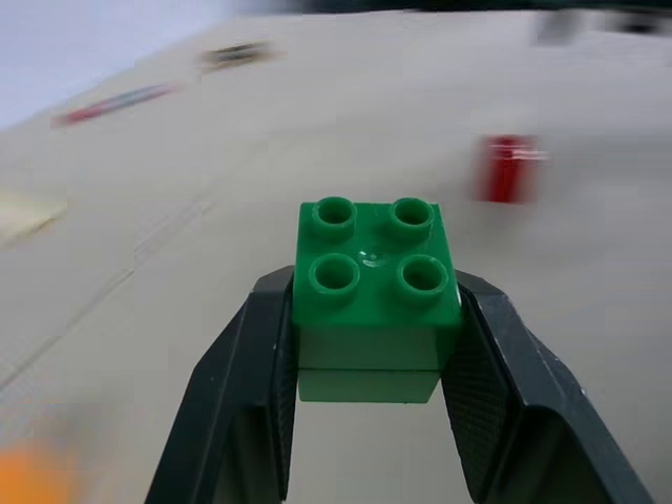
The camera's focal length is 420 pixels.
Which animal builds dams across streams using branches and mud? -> The beaver
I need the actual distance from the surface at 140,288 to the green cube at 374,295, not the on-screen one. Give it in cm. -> 26.2 cm
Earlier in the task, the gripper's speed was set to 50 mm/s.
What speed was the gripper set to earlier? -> 50 mm/s
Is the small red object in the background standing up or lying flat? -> It looks upright.
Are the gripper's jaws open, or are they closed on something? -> The gripper is closed on a green block.
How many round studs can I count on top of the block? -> There are four studs on top of the block.
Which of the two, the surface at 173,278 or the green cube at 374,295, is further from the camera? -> the surface at 173,278
